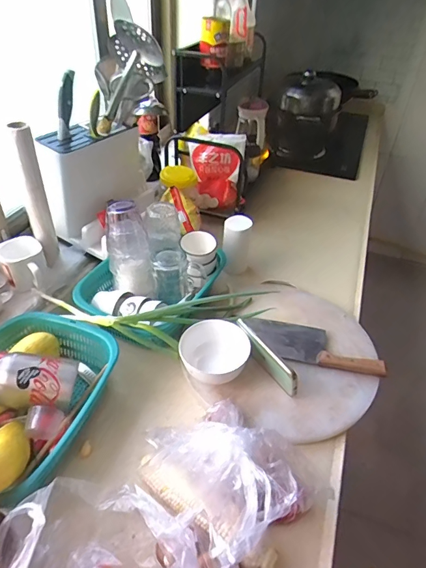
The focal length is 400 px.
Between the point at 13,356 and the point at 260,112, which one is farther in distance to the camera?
the point at 260,112

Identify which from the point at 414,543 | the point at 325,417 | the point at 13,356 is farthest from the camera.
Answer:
the point at 414,543

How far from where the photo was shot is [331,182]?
57.09 inches

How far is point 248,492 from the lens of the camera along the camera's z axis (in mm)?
434

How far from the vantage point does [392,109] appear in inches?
91.05

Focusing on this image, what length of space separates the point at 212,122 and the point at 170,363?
105.3cm

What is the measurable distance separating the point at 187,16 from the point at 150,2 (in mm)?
126

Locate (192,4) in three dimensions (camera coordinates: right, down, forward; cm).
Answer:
(-6.5, -89.1, 128.7)

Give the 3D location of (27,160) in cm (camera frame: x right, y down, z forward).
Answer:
(-33.8, -22.5, 73.6)

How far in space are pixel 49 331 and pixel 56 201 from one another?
0.30 metres

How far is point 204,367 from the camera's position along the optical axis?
0.70m

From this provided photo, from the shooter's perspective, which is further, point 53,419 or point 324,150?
point 324,150

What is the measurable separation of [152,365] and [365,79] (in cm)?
217.3

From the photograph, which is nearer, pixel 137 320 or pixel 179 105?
pixel 137 320

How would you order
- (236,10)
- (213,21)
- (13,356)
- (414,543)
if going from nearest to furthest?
(13,356) → (213,21) → (236,10) → (414,543)

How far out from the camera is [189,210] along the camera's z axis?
954 mm

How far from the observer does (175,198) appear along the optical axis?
94.4 centimetres

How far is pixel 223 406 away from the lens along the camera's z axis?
0.60m

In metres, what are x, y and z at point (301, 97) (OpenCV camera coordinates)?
(0.329, -0.690, 1.494)

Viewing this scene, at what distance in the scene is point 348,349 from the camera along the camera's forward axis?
0.80 metres

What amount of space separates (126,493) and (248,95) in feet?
4.18

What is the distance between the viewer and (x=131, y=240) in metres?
0.79

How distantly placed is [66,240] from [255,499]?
2.308 ft
